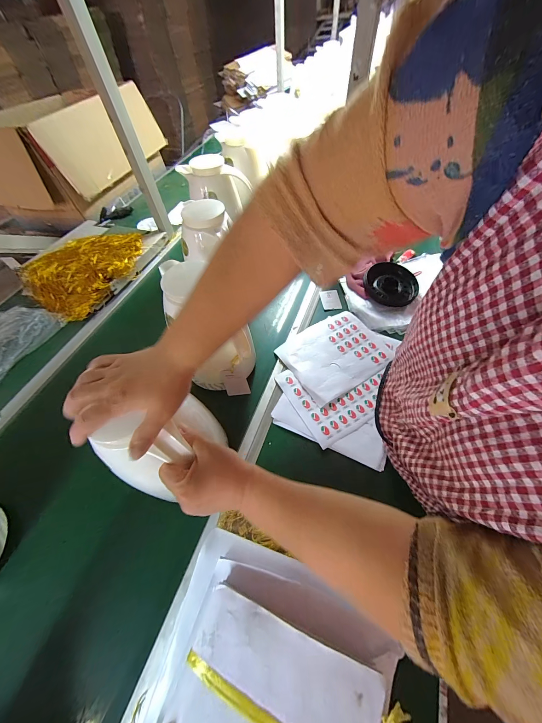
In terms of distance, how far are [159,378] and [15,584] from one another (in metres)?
0.490

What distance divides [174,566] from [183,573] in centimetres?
2.4

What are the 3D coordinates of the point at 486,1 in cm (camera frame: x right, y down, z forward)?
(10.7, -17.9, 12.7)

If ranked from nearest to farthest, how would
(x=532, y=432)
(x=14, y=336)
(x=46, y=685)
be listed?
1. (x=532, y=432)
2. (x=46, y=685)
3. (x=14, y=336)

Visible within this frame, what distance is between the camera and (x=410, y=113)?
0.158 m

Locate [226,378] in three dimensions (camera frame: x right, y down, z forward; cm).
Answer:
(-9.1, 3.4, 51.9)

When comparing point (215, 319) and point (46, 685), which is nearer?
point (215, 319)

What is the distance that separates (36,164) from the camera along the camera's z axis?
82.8 centimetres

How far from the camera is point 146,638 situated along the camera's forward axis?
1.216 feet

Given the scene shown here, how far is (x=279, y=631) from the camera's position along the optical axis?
0.265m

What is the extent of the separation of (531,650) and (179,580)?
1.395ft

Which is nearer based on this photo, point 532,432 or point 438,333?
point 532,432

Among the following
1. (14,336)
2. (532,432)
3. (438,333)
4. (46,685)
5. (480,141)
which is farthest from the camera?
(14,336)

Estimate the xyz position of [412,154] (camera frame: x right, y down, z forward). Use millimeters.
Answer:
(92, -134, 166)

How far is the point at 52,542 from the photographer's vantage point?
1.474 ft

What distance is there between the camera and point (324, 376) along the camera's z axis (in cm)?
56.7

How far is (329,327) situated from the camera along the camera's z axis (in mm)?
647

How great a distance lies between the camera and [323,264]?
0.266m

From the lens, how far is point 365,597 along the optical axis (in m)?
0.205

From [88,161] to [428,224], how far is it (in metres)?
1.236

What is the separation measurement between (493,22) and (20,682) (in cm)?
82.4

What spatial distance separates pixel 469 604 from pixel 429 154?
301 millimetres
